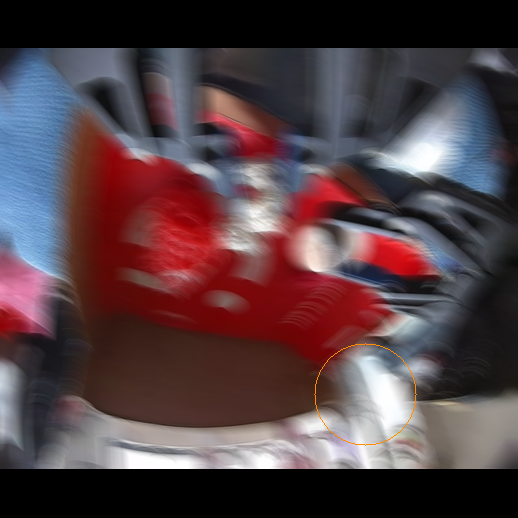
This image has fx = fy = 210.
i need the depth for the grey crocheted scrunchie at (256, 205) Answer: Estimated at 95 millimetres.
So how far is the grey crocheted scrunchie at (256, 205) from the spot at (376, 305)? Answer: It comes to 254 millimetres.
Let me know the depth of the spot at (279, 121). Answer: Its depth is about 97 millimetres.
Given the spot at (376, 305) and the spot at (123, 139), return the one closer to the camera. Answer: The spot at (123, 139), it seems.
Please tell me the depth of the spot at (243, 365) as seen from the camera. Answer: Its depth is about 266 millimetres.
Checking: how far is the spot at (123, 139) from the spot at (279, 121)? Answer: Somewhere around 81 millimetres.
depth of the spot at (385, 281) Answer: About 136 millimetres from the camera.
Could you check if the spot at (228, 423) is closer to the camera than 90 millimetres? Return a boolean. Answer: false
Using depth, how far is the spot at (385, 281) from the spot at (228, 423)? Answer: Around 227 millimetres, point to point.
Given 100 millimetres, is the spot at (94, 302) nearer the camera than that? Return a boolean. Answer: false
